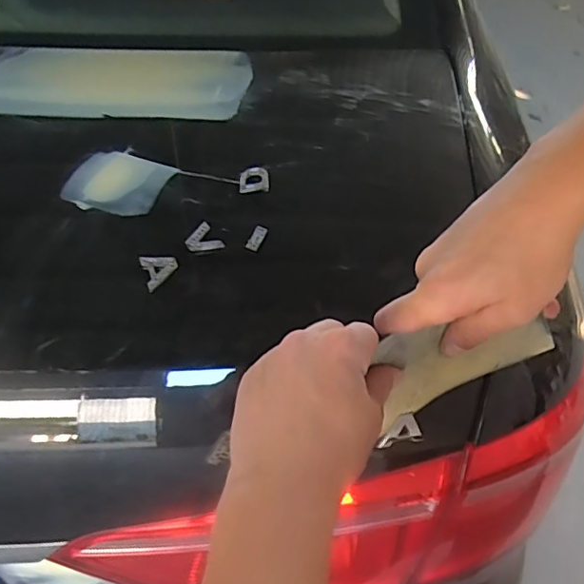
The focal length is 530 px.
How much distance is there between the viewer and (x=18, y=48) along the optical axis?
1.827 ft

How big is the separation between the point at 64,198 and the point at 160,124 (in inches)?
4.66

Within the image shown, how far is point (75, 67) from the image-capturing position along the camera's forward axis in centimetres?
54.2

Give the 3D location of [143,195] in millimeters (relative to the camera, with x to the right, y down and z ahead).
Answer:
(-116, -75, 416)

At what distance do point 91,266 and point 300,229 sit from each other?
0.15 m

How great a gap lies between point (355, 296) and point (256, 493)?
17.3 centimetres

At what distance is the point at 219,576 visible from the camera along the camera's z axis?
0.640ft

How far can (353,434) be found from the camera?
246 mm

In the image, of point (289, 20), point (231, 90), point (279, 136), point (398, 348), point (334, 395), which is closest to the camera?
point (334, 395)

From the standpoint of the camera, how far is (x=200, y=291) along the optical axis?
0.36 metres

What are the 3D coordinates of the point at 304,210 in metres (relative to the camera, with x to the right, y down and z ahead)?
(0.010, -0.064, 0.418)

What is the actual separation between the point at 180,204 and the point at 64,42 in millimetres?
299

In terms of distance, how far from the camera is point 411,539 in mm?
454

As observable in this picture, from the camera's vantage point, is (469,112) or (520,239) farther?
(469,112)

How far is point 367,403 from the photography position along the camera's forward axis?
0.26 m

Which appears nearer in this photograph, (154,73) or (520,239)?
(520,239)

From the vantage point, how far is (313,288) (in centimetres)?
36.5

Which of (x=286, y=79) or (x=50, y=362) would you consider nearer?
(x=50, y=362)

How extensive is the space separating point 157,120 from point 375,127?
201mm

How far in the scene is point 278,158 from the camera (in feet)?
1.49

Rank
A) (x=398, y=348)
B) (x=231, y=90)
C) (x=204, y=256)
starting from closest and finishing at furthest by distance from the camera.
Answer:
(x=398, y=348) → (x=204, y=256) → (x=231, y=90)

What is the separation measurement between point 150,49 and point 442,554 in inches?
22.49

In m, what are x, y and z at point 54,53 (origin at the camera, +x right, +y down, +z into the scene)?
(-0.248, -0.249, 0.557)
